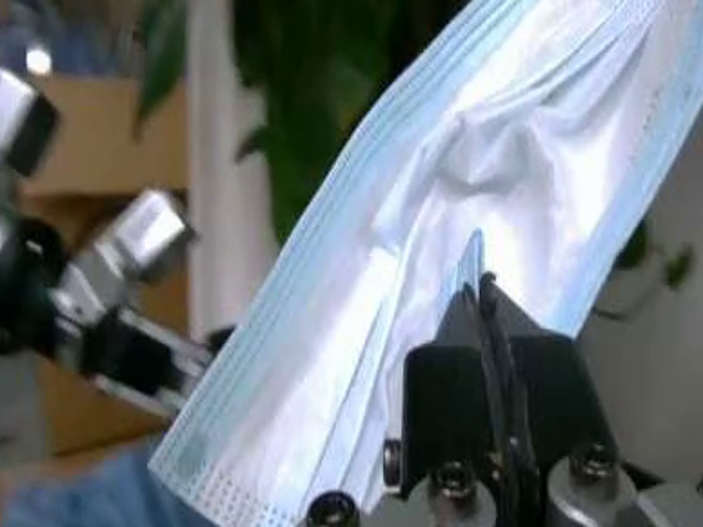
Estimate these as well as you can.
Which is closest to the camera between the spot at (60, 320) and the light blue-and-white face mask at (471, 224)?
the light blue-and-white face mask at (471, 224)

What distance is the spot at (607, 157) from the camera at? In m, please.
0.168 m

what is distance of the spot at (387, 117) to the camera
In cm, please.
19.0 cm

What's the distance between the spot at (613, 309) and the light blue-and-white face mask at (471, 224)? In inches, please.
36.2 in

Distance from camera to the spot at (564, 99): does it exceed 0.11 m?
yes

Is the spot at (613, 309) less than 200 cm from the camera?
yes

